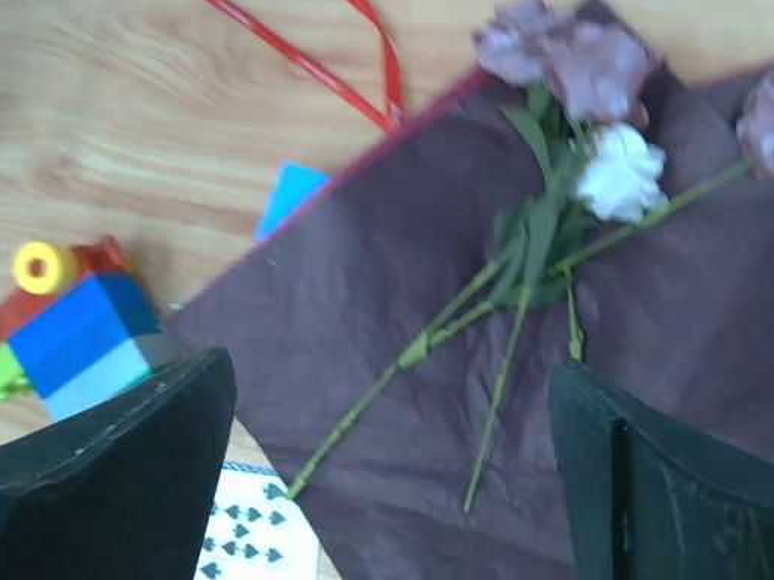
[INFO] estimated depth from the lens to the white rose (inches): 11
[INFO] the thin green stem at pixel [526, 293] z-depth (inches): 12
